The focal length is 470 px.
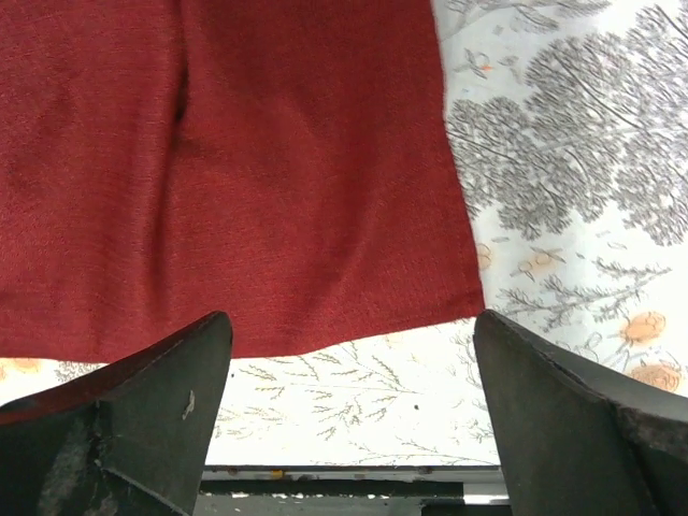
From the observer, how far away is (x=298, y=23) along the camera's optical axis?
187mm

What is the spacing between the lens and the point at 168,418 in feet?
0.33

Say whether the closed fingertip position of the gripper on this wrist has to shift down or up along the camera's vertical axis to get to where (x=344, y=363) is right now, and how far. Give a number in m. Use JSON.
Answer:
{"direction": "down", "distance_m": 0.044}

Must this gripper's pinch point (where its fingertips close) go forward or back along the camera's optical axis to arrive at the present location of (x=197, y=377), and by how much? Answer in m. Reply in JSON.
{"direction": "back", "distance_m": 0.031}

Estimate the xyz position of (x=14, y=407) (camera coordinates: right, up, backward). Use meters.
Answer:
(-0.054, -0.025, -0.076)

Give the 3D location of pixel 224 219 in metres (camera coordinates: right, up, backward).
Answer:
(-0.062, 0.020, -0.242)

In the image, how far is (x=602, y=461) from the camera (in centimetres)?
7.2

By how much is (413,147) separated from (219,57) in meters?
0.09

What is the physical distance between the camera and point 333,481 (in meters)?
0.34

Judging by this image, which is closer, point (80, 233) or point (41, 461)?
point (41, 461)

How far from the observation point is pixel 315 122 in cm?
20.7

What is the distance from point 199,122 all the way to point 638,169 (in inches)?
7.67

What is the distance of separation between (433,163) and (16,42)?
19.8cm

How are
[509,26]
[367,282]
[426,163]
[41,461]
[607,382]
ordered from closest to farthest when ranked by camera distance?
[41,461] → [607,382] → [509,26] → [426,163] → [367,282]

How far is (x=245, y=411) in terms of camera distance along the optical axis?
0.32 metres

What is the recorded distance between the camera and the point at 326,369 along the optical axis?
0.28 m

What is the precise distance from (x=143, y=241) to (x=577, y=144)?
22.2 centimetres

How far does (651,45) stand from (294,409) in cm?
27.1

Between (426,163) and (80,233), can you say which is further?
(80,233)

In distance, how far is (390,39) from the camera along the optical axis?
0.18 metres

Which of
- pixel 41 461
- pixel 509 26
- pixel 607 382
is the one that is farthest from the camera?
pixel 509 26

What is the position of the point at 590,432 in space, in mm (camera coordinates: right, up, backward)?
(41, -29, -75)

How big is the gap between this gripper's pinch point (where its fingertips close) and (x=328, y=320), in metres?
0.12

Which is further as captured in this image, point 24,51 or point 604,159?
point 24,51

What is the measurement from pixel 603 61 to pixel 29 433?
207 millimetres

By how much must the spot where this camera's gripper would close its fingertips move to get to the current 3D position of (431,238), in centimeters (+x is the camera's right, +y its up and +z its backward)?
(4.0, 3.0, -7.6)

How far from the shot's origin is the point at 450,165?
0.677 ft
